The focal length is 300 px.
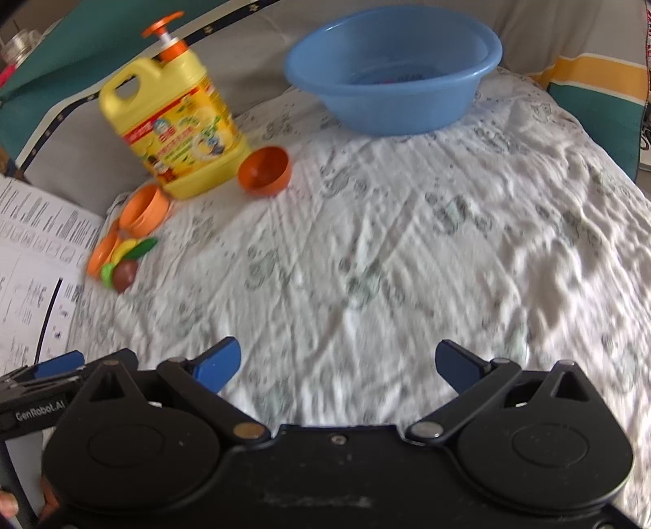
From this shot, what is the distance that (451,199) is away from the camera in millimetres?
267

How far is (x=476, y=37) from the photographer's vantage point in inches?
10.81

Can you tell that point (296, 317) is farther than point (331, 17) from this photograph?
No

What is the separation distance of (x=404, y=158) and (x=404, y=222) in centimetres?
9.2

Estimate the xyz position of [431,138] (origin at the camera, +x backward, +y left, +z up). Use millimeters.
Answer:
(-313, -108, 150)

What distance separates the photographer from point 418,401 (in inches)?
7.48

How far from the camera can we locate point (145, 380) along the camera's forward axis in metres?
0.075

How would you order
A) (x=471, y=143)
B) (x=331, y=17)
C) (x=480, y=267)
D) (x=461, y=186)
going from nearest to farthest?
(x=480, y=267) → (x=461, y=186) → (x=471, y=143) → (x=331, y=17)

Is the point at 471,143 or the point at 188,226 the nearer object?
the point at 471,143

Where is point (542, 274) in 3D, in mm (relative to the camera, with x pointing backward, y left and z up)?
(-201, -163, -4)

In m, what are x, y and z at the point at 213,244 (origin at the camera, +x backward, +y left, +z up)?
(-0.335, 0.145, 0.029)

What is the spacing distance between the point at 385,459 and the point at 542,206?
0.274 m

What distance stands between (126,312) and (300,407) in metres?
0.291

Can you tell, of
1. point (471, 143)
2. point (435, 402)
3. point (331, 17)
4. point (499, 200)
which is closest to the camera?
point (435, 402)

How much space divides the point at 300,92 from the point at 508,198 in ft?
1.138

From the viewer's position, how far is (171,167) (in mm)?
365

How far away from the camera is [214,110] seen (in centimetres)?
32.3

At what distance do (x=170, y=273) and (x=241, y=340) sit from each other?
0.513 feet

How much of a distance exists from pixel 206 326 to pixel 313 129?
11.39 inches

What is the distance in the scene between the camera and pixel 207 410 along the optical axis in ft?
0.200

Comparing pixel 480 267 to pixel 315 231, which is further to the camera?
pixel 315 231

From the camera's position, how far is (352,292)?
0.830ft

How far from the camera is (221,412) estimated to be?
6.1 cm
